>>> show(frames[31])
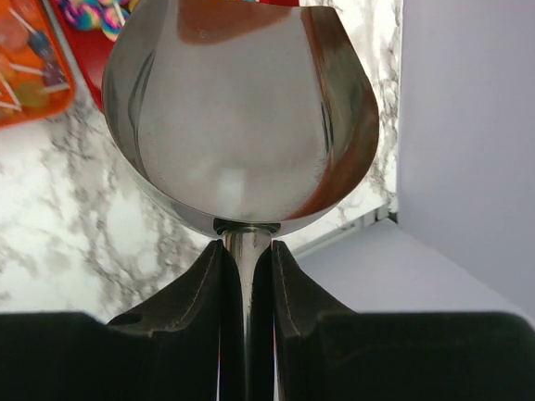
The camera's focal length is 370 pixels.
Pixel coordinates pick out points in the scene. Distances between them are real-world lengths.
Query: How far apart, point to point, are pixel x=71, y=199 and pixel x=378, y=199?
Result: 41.6cm
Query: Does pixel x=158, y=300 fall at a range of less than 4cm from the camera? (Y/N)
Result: N
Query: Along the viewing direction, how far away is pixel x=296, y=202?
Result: 15.3cm
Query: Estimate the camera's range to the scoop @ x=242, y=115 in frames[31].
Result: 16.3cm
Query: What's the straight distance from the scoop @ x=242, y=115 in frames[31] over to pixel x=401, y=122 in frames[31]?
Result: 40.4cm
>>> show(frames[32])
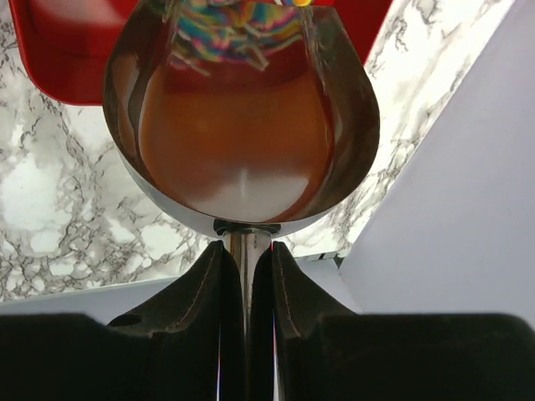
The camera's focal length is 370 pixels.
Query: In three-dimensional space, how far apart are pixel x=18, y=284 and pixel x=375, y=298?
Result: 42.6cm
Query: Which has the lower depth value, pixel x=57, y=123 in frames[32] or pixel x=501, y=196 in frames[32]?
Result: pixel x=57, y=123 in frames[32]
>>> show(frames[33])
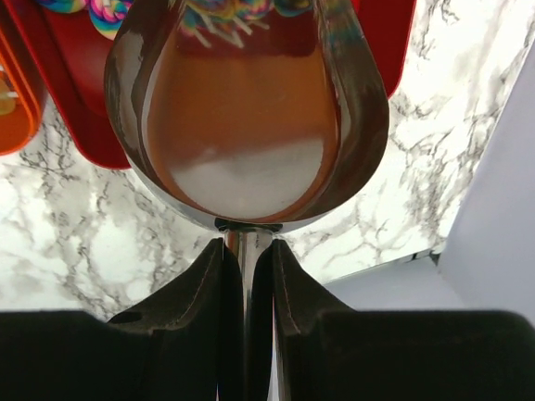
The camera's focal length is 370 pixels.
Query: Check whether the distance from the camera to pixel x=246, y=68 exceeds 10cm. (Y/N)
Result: Y
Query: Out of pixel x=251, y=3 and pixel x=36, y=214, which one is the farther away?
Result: pixel x=36, y=214
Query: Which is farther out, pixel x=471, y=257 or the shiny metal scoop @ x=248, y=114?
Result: pixel x=471, y=257
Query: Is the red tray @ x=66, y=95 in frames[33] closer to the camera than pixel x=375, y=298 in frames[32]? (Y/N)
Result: Y
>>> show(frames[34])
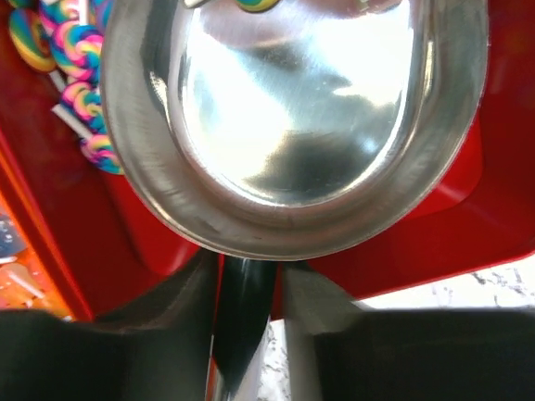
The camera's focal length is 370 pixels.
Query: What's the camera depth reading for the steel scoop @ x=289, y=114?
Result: 11.3cm
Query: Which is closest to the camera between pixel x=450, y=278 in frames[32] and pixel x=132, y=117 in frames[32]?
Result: pixel x=132, y=117 in frames[32]
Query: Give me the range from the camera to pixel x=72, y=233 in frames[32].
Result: 32.3cm
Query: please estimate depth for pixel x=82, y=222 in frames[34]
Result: 15.3cm
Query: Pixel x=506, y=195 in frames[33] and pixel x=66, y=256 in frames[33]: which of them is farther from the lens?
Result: pixel x=506, y=195 in frames[33]
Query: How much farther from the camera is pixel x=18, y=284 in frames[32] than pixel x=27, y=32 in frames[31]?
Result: 7.9cm
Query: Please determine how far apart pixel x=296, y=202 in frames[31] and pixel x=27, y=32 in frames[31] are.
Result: 25.9cm
